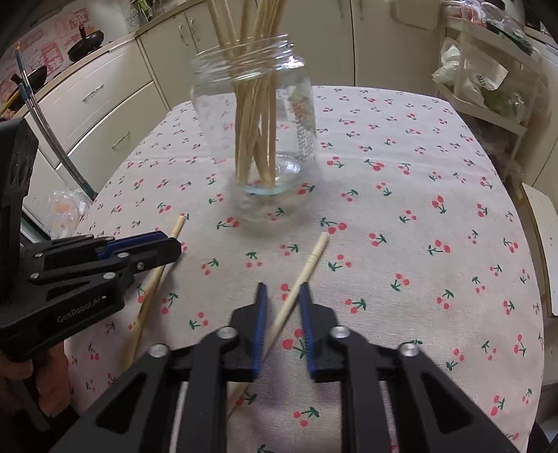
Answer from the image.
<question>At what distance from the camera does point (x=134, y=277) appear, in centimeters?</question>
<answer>15.6cm.</answer>
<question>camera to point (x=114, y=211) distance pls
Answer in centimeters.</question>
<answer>21.4cm.</answer>
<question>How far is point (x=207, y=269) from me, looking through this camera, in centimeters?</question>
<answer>15.0cm.</answer>
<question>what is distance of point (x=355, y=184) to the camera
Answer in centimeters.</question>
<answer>17.4cm.</answer>
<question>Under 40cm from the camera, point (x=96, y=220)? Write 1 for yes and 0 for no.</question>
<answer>1</answer>
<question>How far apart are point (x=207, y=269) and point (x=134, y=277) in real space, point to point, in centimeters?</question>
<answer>7.2cm.</answer>
